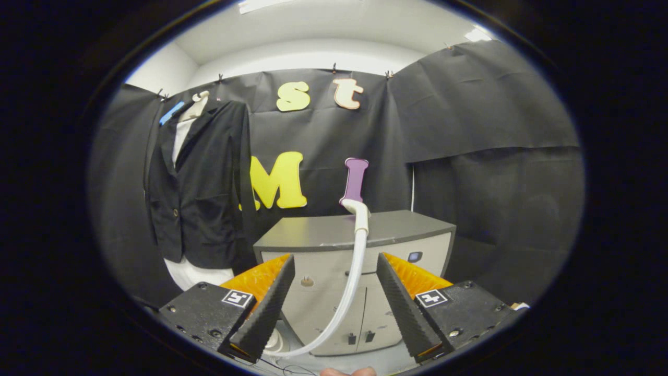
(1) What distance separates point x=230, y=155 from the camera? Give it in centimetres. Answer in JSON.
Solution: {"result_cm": 40.8}
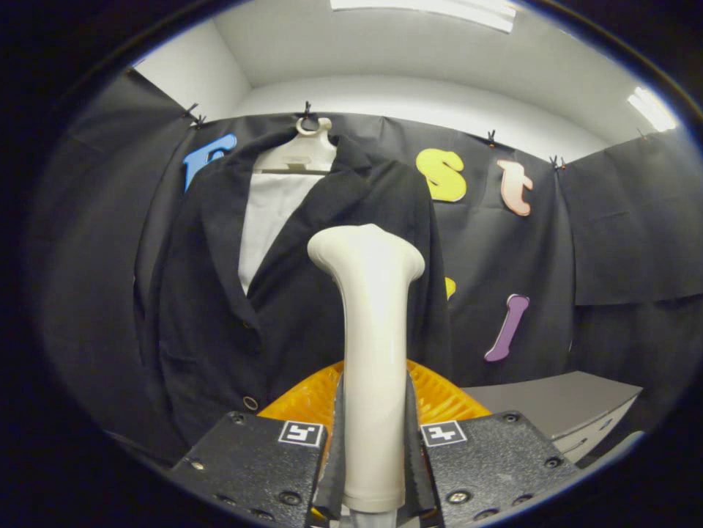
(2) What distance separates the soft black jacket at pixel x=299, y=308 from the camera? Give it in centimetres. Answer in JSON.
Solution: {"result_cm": 25.0}
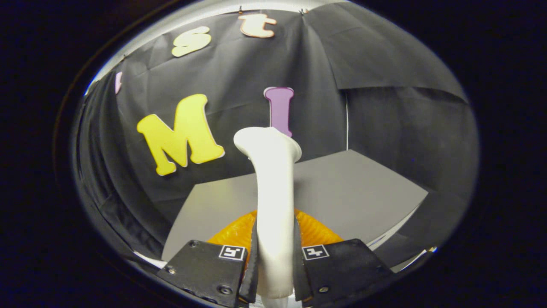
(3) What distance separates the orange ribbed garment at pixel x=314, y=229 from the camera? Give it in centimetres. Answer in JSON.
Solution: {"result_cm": 9.2}
